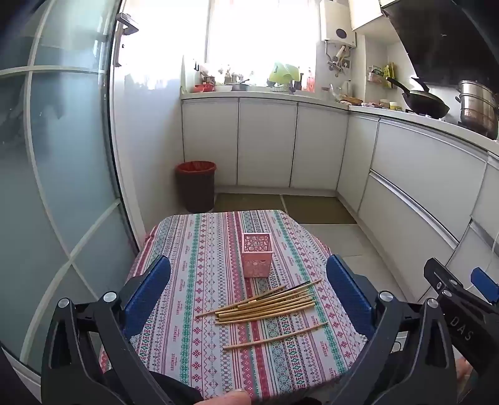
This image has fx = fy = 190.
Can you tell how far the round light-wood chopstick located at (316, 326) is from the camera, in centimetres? 35 cm
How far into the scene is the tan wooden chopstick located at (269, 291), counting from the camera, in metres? 0.45 m
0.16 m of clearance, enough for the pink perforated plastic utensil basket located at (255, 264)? yes
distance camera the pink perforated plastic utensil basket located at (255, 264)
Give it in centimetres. 47 cm
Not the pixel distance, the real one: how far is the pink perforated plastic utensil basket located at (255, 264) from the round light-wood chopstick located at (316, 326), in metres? 0.22 m
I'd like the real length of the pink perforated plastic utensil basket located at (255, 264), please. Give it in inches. 5 in
